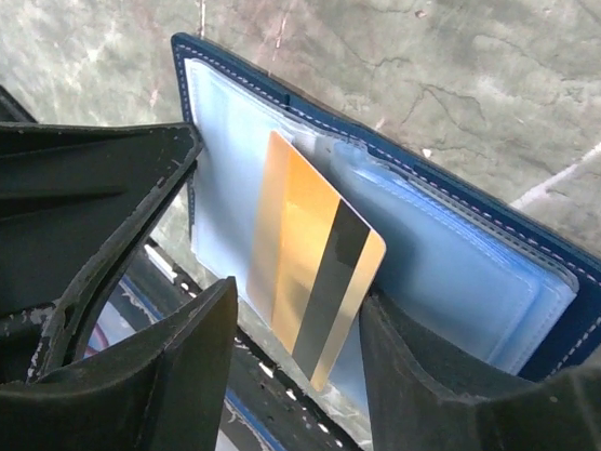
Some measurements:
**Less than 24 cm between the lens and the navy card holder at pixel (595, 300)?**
yes

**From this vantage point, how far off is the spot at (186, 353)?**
9.1 cm

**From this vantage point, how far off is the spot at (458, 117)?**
10.9 cm

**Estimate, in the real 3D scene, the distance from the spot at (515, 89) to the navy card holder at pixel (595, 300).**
5.0 cm

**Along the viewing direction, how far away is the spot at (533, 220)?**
10.7 cm

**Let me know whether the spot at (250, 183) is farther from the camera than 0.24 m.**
no

